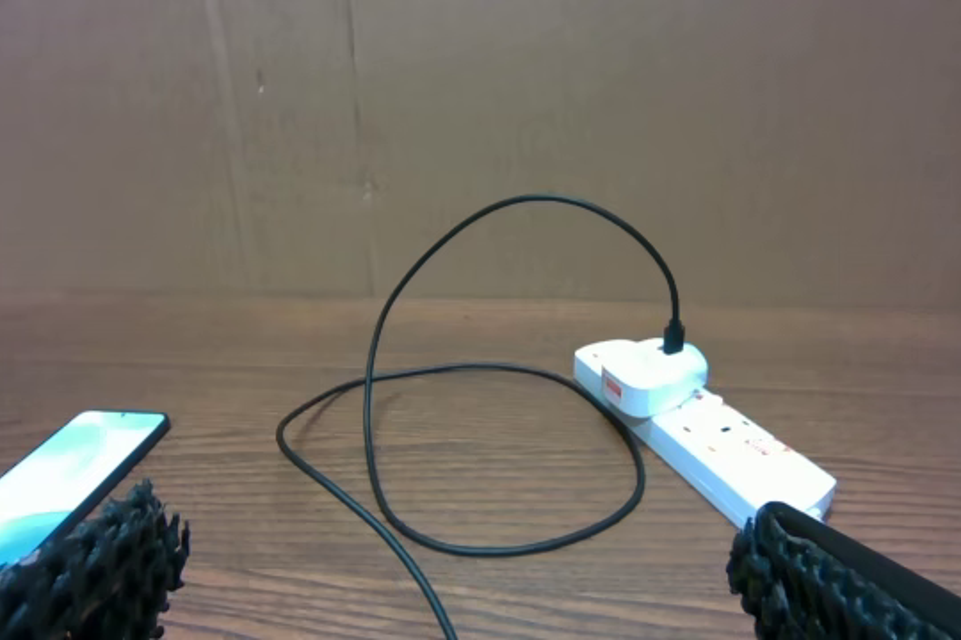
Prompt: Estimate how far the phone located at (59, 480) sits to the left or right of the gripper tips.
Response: Left 26.9 cm.

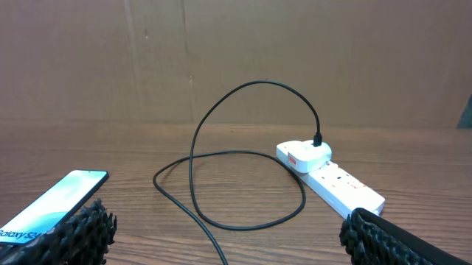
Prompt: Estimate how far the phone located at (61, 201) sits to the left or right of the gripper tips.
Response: Left 26.9 cm.

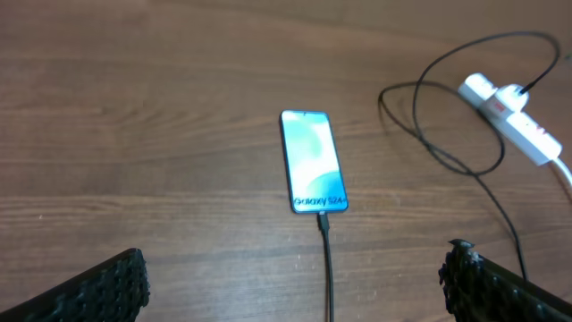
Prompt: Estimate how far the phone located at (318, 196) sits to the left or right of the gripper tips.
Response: Right 4.1 cm.

